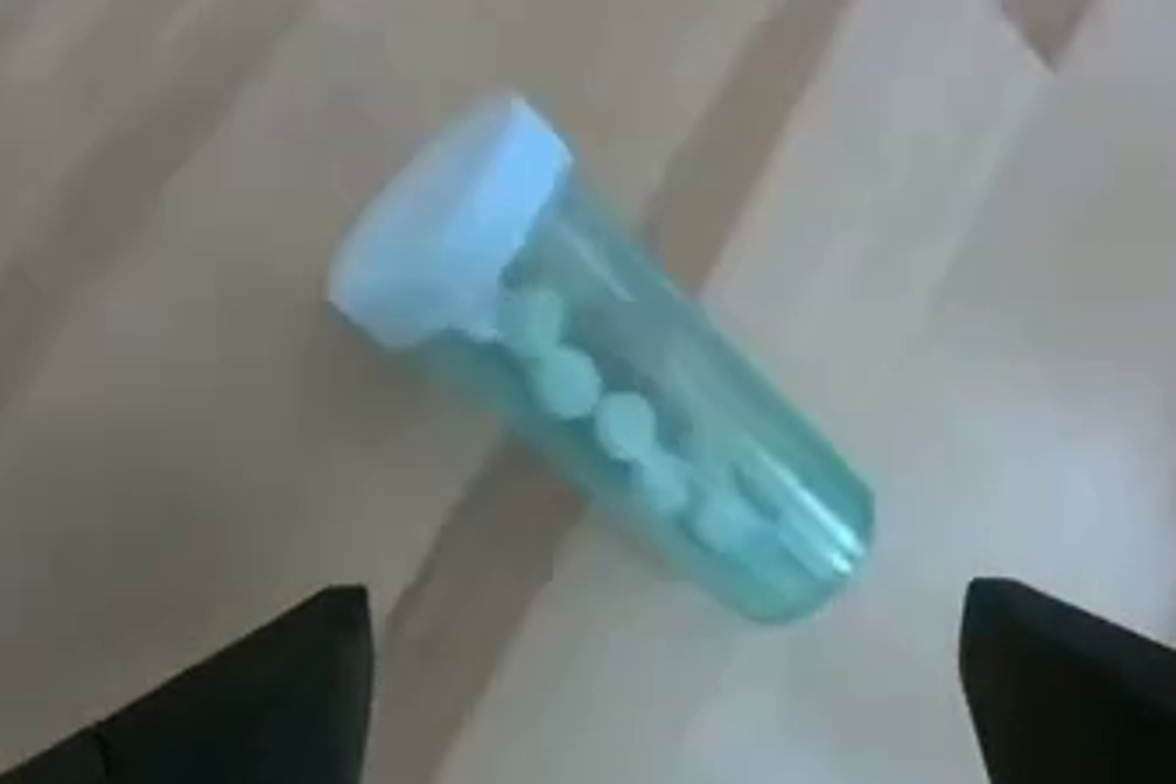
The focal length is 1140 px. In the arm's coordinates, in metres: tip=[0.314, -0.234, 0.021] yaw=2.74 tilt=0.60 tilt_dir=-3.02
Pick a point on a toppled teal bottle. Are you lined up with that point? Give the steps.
Toppled teal bottle: at (607, 418)
Spot straight below the gripper: (542, 591)
Gap right in the image ≈ -0.001 m
Gap up in the image ≈ 0.021 m
Image right, in the arm's axes = (cos(yaw), sin(yaw)) = (cos(2.74), sin(2.74)) = (-0.920, 0.391)
Image up, in the arm's axes = (-sin(yaw), cos(yaw)) = (-0.391, -0.920)
Move = gap right × image right + gap up × image up = -0.001 × (-0.920, 0.391) + 0.021 × (-0.391, -0.920) = (-0.007, -0.020) m
New position = tip + move = (0.314, -0.234) + (-0.007, -0.020) = (0.307, -0.254) m
Distance to move = √((-0.007)² + (-0.020)²) = 0.021 m
Lined up (within 0.02 m)? 0.021 ≥ 0.02, so no
